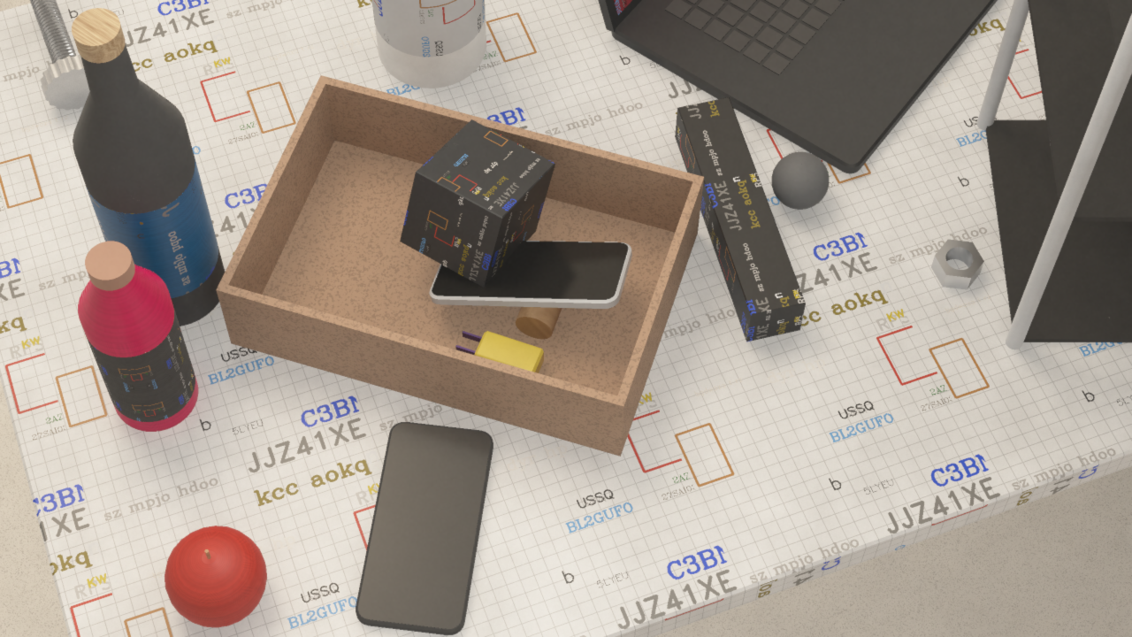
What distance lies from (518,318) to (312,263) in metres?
0.169

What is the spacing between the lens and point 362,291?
1.484m

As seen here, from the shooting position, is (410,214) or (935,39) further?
(935,39)

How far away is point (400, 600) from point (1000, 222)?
542mm

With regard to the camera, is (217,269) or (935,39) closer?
(217,269)

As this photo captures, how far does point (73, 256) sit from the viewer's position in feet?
4.928

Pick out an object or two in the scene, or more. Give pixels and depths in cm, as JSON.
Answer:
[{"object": "nut", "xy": [961, 254], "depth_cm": 149.7}, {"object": "charger", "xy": [506, 350], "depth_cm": 143.9}]

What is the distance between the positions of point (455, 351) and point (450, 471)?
0.292 ft

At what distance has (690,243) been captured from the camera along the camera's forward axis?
58.42 inches

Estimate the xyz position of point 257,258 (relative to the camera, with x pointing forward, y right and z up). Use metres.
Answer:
(1.449, -0.225, 0.044)

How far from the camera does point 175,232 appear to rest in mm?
1374

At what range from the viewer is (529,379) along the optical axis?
4.474 feet

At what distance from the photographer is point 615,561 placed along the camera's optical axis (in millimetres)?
1376

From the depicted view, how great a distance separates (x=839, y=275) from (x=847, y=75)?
181 mm

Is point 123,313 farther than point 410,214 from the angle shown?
No

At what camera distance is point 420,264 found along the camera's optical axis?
1496 millimetres

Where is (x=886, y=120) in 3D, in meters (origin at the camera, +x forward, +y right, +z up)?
(1.556, 0.251, 0.155)

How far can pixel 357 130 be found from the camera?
1533 mm
